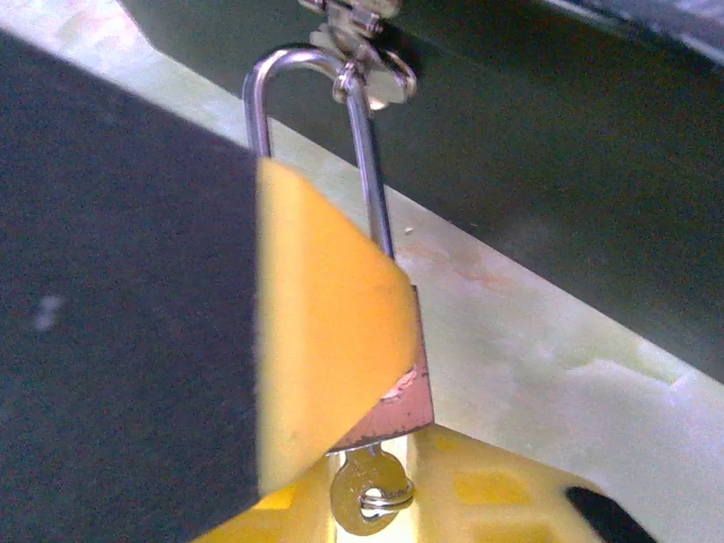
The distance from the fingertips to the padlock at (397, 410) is 0.022m.
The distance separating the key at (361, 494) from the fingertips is 0.016m.
